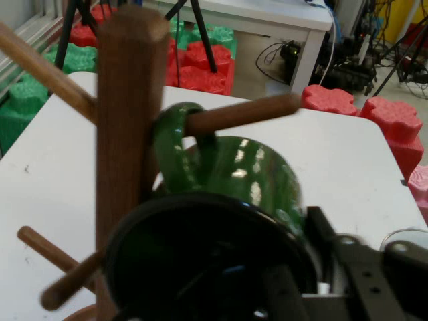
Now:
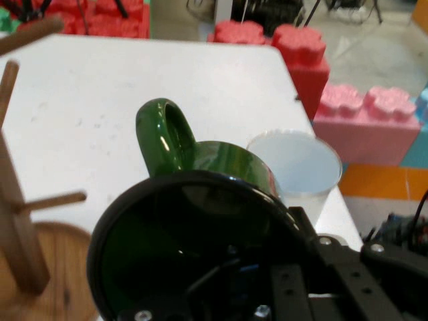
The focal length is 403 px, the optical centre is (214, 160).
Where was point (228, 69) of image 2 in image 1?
[324, 139]
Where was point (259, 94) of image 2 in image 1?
[360, 171]
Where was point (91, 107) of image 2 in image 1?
hidden
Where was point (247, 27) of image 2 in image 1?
[337, 94]
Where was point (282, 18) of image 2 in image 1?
[354, 84]
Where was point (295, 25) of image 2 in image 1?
[364, 93]
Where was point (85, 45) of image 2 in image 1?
[177, 96]
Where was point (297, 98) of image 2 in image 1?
[403, 181]
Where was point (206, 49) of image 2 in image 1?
[299, 114]
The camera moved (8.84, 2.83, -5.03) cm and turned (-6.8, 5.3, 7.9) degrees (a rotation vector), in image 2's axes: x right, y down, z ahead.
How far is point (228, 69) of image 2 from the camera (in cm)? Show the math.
In image 1: (324, 139)
Lens distortion: small
With the camera's turn undone = (324, 139) rotated by (6.8, -5.3, -7.9) degrees = (279, 79)
Disparity in x = 279 - 228 = 51 px
Pixels from centre = 279 - 214 = 65 px
Depth = (focal length × move right - pixels from centre × move ahead) / disparity = (403 × 8.84 - 65 × (-5.03)) / 51 = (3562.52 - (-326.95)) / 51 = 3889.47 / 51 = 76.3 cm
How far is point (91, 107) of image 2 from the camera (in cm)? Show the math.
In image 1: hidden, so can't triangulate
Estimated depth ≈ 65.1 cm
